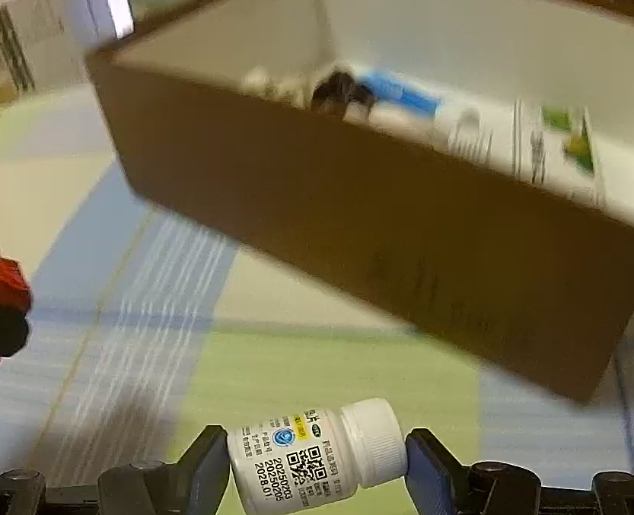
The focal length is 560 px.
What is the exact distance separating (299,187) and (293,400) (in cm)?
10.5

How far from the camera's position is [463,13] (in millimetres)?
415

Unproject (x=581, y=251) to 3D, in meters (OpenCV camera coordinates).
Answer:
(0.097, -0.004, 0.194)

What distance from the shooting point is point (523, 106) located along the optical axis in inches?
15.25

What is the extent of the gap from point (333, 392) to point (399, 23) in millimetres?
331

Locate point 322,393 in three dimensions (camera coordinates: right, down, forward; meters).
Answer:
(0.003, 0.067, 0.276)

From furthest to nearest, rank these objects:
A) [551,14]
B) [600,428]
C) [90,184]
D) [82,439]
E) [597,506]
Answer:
[90,184] > [551,14] > [82,439] > [600,428] > [597,506]

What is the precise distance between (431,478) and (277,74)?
0.44m

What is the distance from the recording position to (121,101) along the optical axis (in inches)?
13.20

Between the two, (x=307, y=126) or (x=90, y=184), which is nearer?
(x=307, y=126)

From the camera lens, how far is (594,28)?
352mm

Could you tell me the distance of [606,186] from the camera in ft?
1.20

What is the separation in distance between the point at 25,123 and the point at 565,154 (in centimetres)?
51.6

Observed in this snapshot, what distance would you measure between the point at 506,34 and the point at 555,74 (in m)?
0.05

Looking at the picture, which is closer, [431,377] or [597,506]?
[597,506]

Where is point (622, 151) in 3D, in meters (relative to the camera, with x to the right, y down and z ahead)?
(0.235, -0.086, 0.392)

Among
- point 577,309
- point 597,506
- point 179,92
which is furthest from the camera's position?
point 179,92

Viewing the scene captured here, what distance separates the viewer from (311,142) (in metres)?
0.25

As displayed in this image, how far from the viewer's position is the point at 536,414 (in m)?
0.25

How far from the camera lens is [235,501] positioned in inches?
9.33

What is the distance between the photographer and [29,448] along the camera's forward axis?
0.27 m

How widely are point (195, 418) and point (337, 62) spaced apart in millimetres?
380

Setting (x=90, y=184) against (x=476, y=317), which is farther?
(x=90, y=184)
